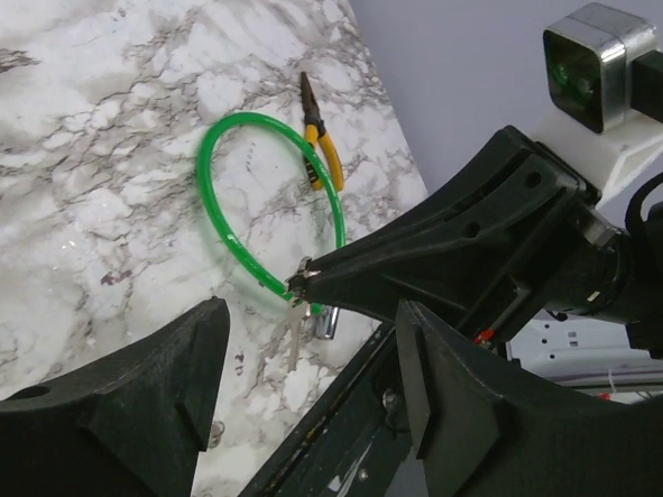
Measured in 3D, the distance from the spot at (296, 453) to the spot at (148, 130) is 333 mm.
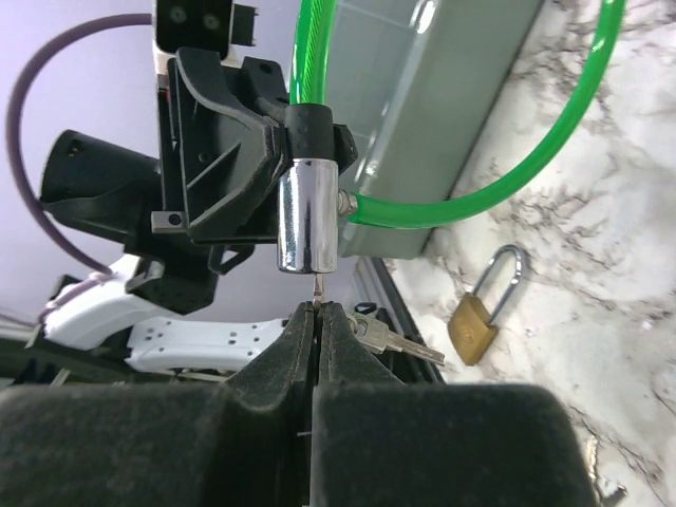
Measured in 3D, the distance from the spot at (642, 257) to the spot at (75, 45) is 708 mm.
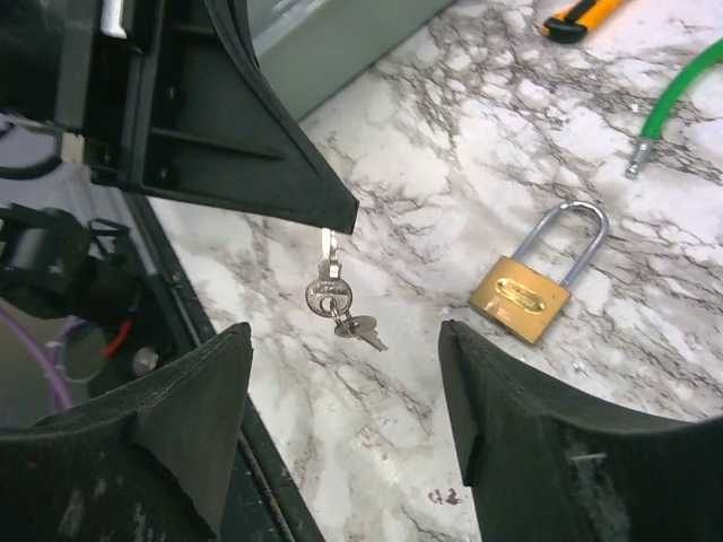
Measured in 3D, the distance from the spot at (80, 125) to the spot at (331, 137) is 346 mm.
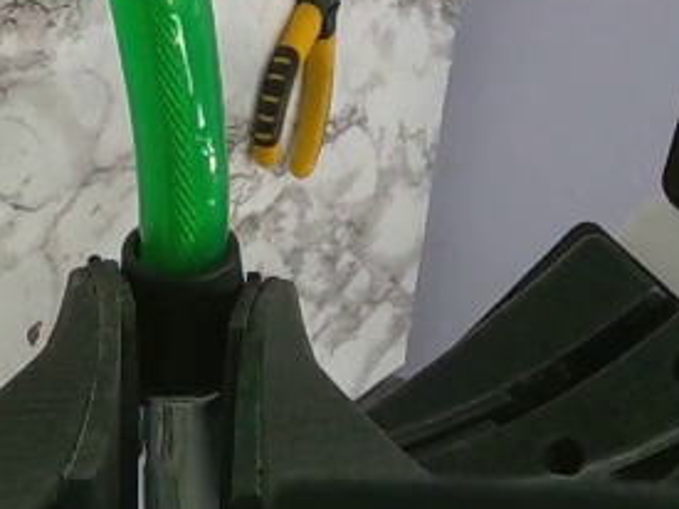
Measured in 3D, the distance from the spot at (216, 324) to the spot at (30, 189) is 224 mm.
